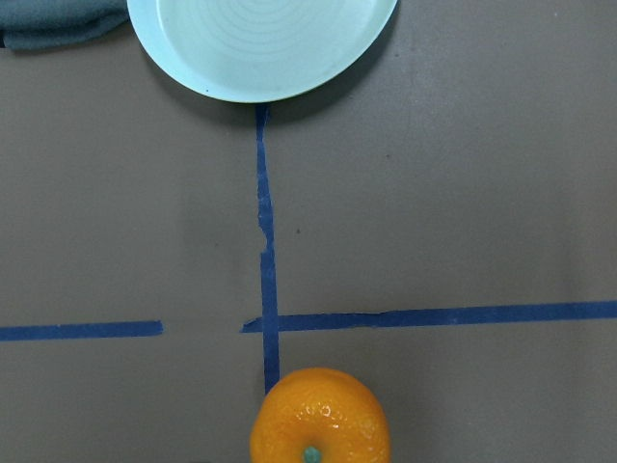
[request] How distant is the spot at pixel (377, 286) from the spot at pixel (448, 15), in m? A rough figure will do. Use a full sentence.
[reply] From the spot at pixel (448, 15) to the spot at pixel (377, 286) it is 0.18 m.
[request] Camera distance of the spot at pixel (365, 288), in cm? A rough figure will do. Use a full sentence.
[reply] The spot at pixel (365, 288) lies at roughly 28 cm from the camera.
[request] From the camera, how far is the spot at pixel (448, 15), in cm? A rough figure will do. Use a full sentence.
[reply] The spot at pixel (448, 15) lies at roughly 29 cm from the camera.
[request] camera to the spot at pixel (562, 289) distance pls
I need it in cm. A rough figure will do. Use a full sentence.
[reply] The camera sees the spot at pixel (562, 289) at a depth of 26 cm.
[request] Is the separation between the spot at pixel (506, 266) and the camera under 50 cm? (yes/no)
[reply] Yes.
